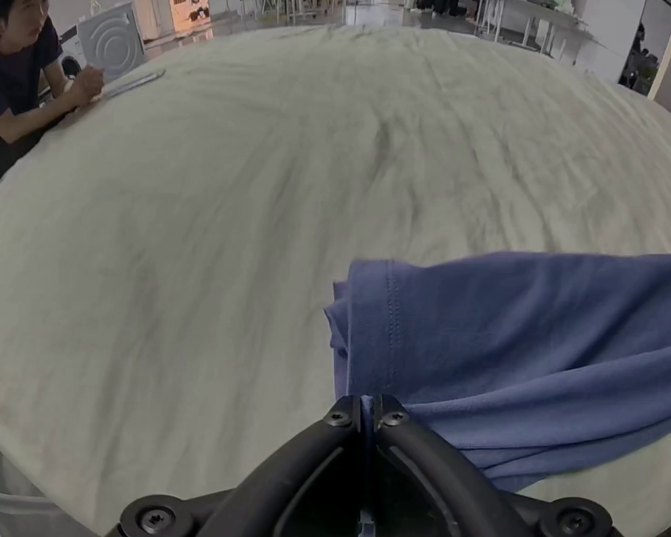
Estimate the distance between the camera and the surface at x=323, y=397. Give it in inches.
5.4 in
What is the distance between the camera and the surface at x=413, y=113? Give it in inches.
11.6 in
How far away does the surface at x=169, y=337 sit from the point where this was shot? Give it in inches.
6.3 in
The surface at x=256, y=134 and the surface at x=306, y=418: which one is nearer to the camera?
the surface at x=306, y=418
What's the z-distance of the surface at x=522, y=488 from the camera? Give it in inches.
3.9 in
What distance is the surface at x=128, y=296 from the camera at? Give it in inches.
7.0 in
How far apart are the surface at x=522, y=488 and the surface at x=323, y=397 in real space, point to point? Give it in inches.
4.4 in
